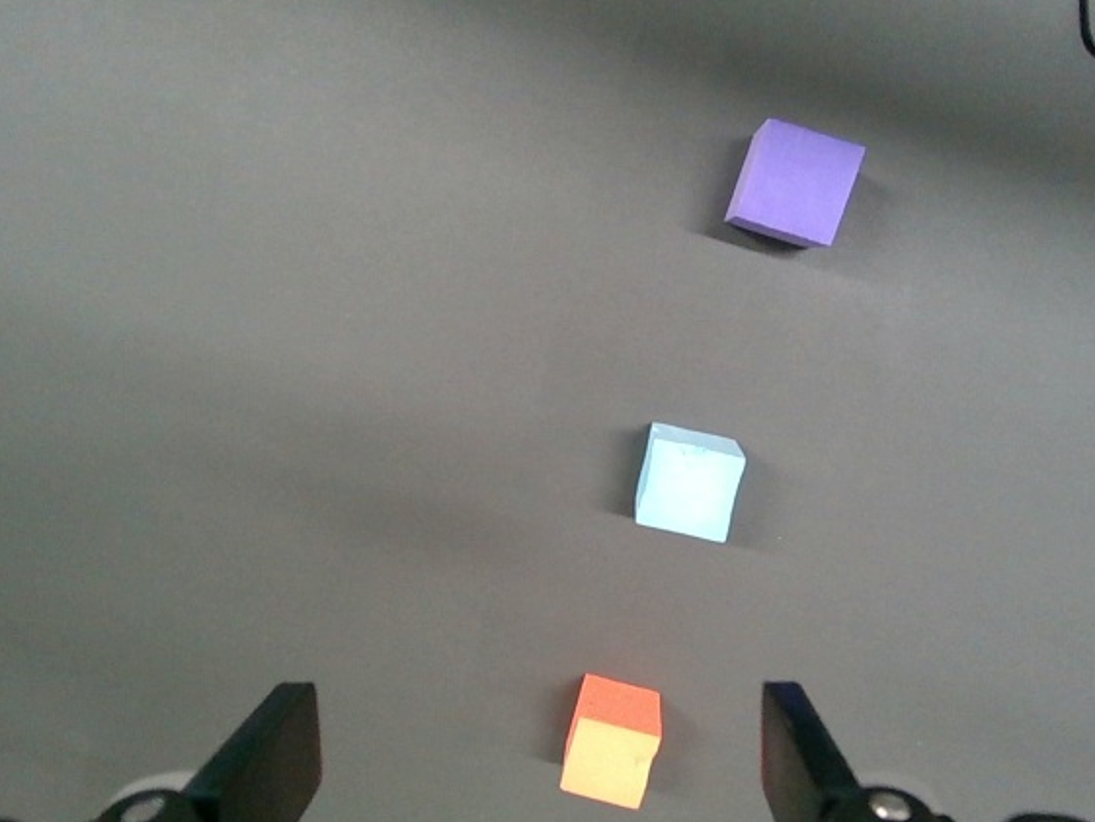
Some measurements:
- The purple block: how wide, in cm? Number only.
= 6.5
